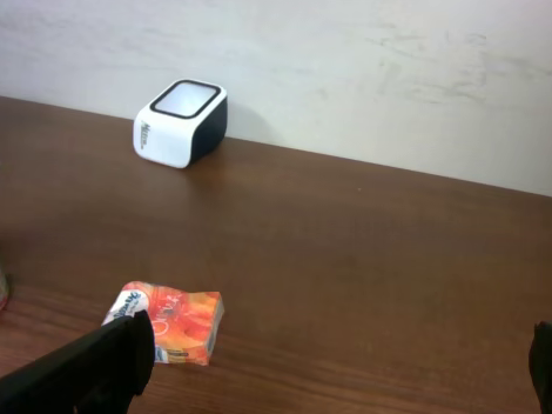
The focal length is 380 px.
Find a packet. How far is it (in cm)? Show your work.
Pixel: (186, 313)
Opposite edges: (157, 362), (167, 287)
Apparent size = √((167 − 157)² + (362 − 287)²) = 76 px
Physical size ≈ 5.3 cm
Depth = focal length × physical size / apparent size = 380 × 5.3 / 76 = 26.5 cm
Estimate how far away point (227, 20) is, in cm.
55.5
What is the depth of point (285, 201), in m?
0.484
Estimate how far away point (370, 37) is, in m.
0.541
